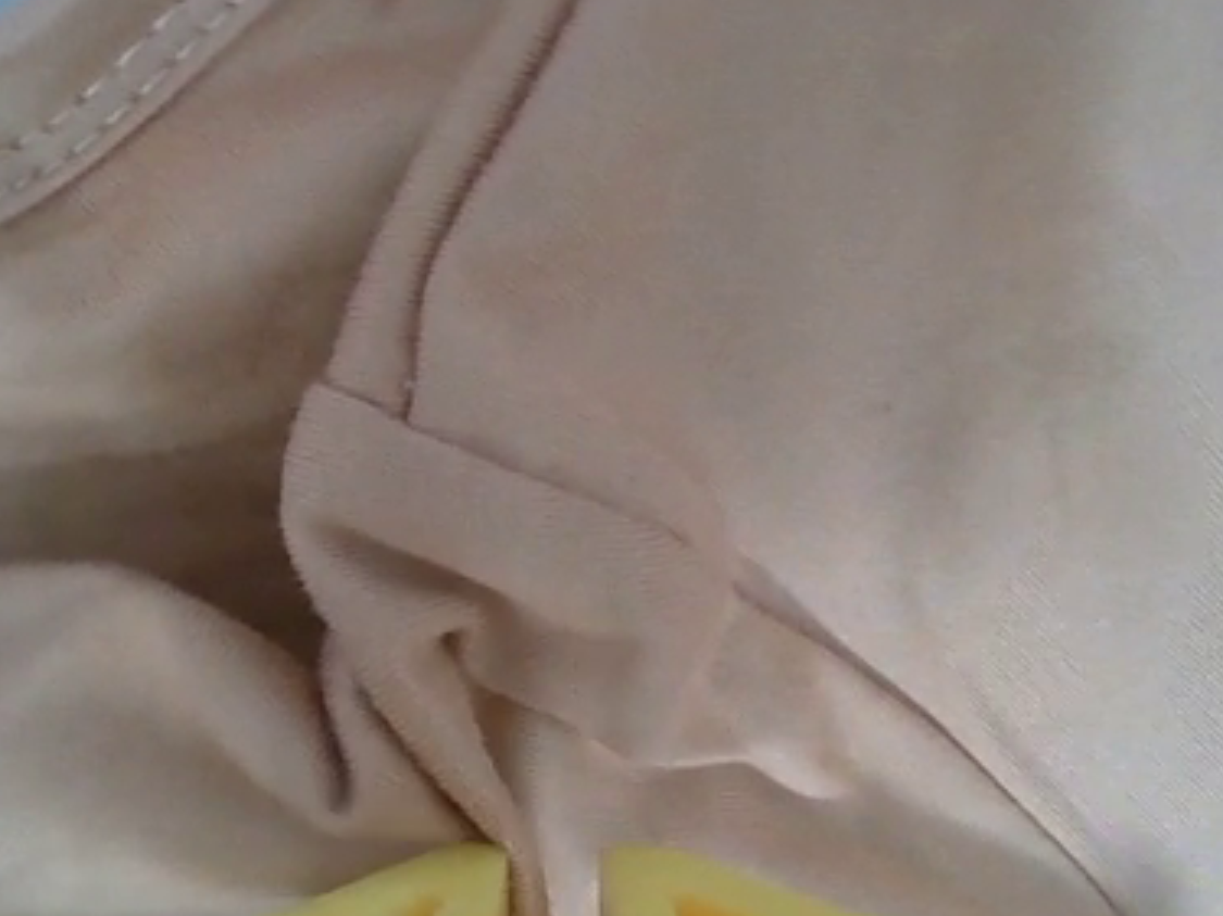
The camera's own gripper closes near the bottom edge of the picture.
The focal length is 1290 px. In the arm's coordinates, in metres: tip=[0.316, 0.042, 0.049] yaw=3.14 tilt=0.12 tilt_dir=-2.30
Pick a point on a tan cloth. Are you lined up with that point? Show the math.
Tan cloth: at (989, 132)
Spot straight below the gripper: (540, 789)
Error right in the picture ≈ 0.036 m
Error up in the picture ≈ 0.052 m
Picture right, in the arm's axes = (cos(yaw), sin(yaw)) = (cos(3.14), sin(3.14)) = (-1.000, 0.002)
Picture up, in the arm's axes = (-sin(yaw), cos(yaw)) = (-0.002, -1.000)
Move = error right × picture right + error up × picture up = 0.036 × (-1.000, 0.002) + 0.052 × (-0.002, -1.000) = (-0.036, -0.052) m
Goal = tip + move = (0.316, 0.042) + (-0.036, -0.052) = (0.280, -0.010) m
Distance to move = √((-0.036)² + (-0.052)²) = 0.063 m
Lined up (within 0.02 m)? 0.063 ≥ 0.02, so no
